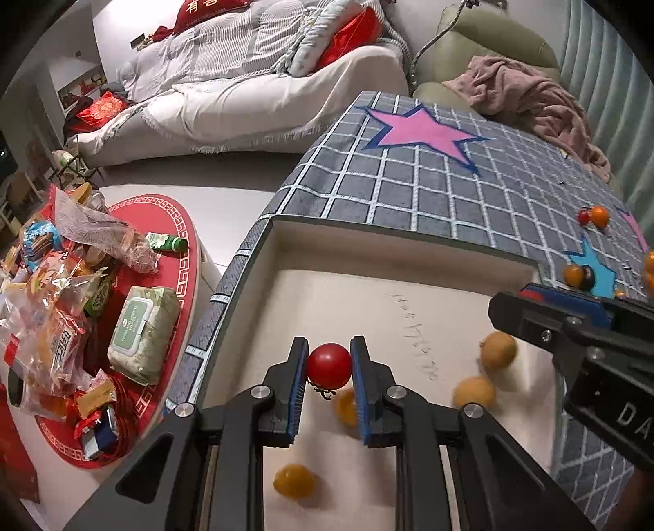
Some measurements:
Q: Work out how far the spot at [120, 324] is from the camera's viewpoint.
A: Approximately 29.8 centimeters.
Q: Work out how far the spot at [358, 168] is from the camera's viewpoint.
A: Approximately 25.4 centimeters.
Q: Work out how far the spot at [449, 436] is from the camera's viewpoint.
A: Approximately 6.2 centimeters.
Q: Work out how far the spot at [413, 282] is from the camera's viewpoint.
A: Approximately 17.4 centimeters.
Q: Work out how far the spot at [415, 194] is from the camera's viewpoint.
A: Approximately 23.1 centimeters.
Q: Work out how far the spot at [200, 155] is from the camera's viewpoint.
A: Approximately 128.3 centimeters.
